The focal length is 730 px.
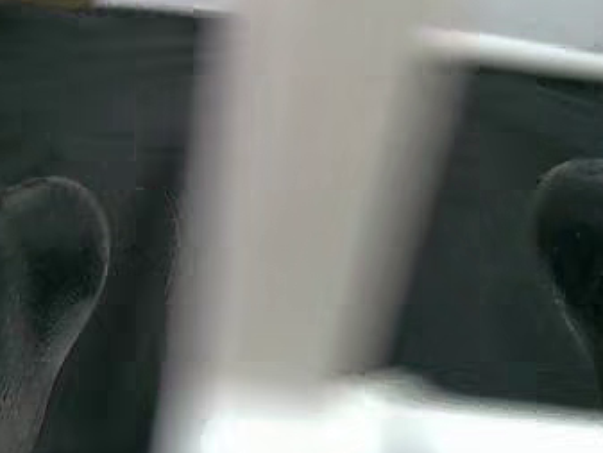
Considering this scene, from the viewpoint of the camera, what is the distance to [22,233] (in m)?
0.08

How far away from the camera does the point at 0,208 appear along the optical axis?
8.0 centimetres

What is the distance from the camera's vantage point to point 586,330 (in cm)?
9.2

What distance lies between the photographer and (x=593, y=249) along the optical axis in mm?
90

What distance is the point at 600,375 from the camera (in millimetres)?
89

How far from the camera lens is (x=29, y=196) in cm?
9.0
